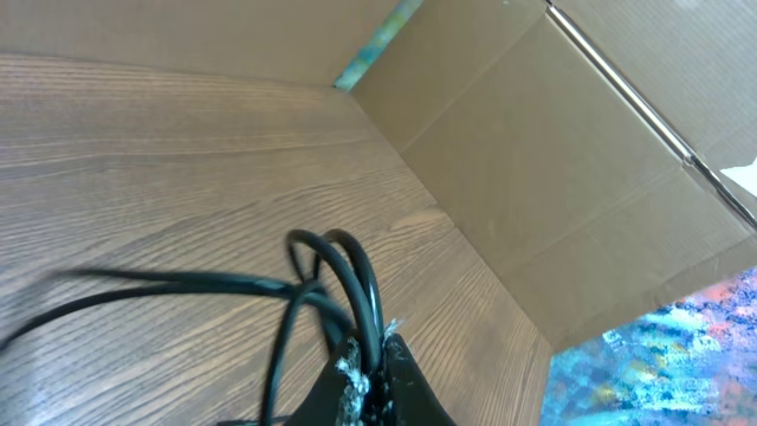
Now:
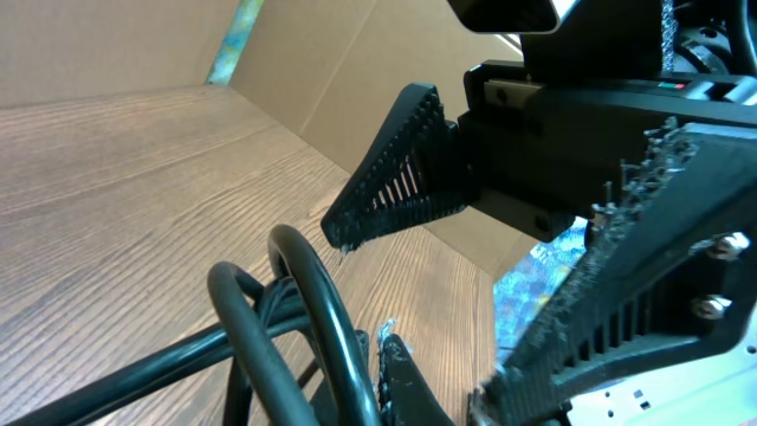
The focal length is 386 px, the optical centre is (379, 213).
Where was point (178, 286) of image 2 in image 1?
[264, 256]
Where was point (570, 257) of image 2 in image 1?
[648, 355]
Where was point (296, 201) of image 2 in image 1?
[381, 212]
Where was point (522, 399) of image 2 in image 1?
moved
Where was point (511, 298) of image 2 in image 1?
[567, 377]
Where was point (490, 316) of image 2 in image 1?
[540, 387]
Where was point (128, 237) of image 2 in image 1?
[237, 201]
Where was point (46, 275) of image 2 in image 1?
[170, 212]
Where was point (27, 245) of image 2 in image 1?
[164, 184]
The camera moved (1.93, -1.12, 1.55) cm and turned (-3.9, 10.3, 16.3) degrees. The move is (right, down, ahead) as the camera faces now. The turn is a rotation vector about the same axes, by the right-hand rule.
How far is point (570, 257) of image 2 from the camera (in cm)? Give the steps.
In image 1: (648, 355)
Lens distortion: small
Without the rotation = (648, 355) rotated by (3.9, -10.3, -16.3) degrees = (574, 251)
Shift in y = 251 - 257 = -6 px, too small to triangulate
Depth ~ 88.2 cm
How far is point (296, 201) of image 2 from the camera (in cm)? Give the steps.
In image 1: (381, 212)
Lens distortion: small
Without the rotation = (381, 212) rotated by (3.9, -10.3, -16.3) degrees = (308, 195)
Shift in x = 308 - 296 = 12 px
Pixels from centre = 308 - 379 = -71 px
Depth = (focal length * move right - pixels from centre * move ahead) / shift = (386 * 1.93 - (-71) * 1.55) / 12 = (744.98 - (-110.05)) / 12 = 855.03 / 12 = 71.3 cm
